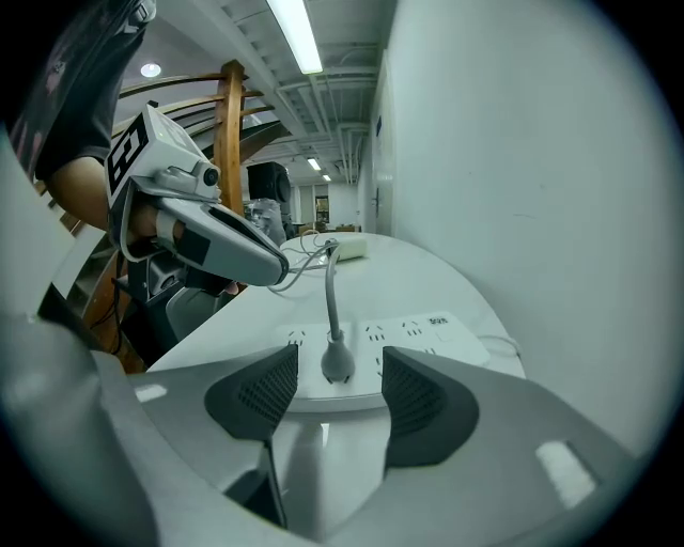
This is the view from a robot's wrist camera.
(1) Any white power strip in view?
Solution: Yes
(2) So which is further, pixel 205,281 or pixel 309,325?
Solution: Pixel 309,325
